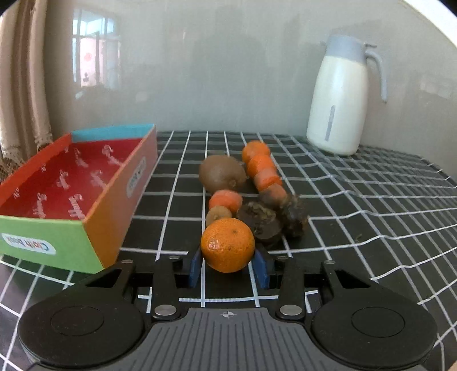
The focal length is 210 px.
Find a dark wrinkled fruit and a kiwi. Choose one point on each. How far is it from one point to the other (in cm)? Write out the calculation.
Dark wrinkled fruit: at (262, 221), depth ≈ 18.6 cm
Kiwi: at (221, 171), depth ≈ 23.6 cm
Gap across the image ≈ 6.2 cm
Depth gap = 23.6 − 18.6 = 5.0 cm
Total distance = √(gap across the image² + depth gap²) = √(6.2² + 5.0²) = 8.0 cm
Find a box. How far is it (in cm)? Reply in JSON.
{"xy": [68, 205], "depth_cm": 21.4}
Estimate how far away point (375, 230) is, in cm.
20.6
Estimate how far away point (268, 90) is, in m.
0.462
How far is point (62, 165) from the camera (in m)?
0.274
